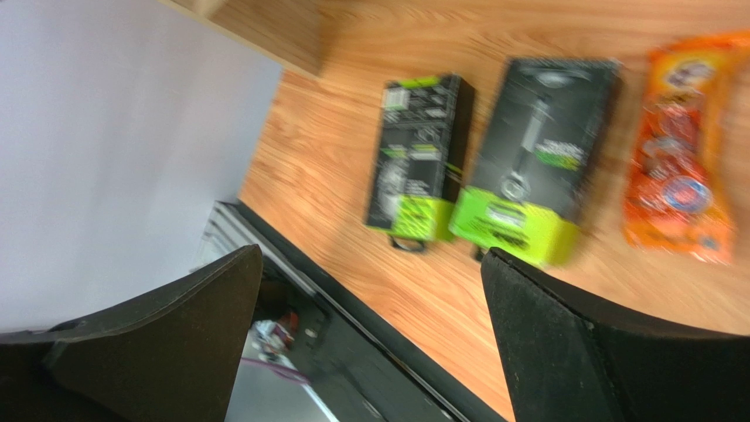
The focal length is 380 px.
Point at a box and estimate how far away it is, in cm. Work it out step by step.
Position in the image: (522, 197)
Opposite edges: (486, 134), (590, 168)
Apparent size = √((590 - 486)² + (168 - 134)²) = 109 px
True size ≈ 9.7 cm
Depth = focal length · true size / apparent size = 380 · 9.7 / 109 = 33.8 cm
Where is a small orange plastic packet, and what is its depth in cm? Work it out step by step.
Position in the image: (678, 218)
Opposite edges: (677, 251), (693, 38)
Apparent size = √((693 - 677)² + (251 - 38)²) = 214 px
True size ≈ 17.1 cm
Depth = focal length · true size / apparent size = 380 · 17.1 / 214 = 30.4 cm
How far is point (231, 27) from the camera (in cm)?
51.8
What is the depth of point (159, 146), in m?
0.682
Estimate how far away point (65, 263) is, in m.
0.654
